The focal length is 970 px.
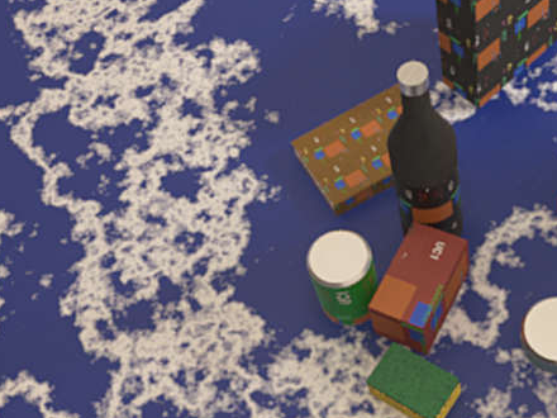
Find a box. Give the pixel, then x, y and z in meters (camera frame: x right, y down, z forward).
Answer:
[501, 1], at (0.268, -0.248, 1.169)

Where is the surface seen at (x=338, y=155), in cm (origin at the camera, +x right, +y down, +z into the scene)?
(7.8, -7.0, 127.0)

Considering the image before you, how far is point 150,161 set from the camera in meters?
1.36

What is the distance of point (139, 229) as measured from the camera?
4.282 feet

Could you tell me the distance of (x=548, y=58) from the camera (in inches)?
51.80

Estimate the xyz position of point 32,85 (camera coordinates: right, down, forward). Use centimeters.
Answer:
(-36.3, -18.1, 148.0)

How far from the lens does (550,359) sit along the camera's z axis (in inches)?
41.69

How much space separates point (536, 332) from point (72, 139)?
2.326 feet

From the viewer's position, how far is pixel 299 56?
4.613 feet

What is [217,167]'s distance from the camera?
4.373ft

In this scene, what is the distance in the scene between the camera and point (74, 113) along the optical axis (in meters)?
1.44

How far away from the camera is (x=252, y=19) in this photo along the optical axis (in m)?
1.46
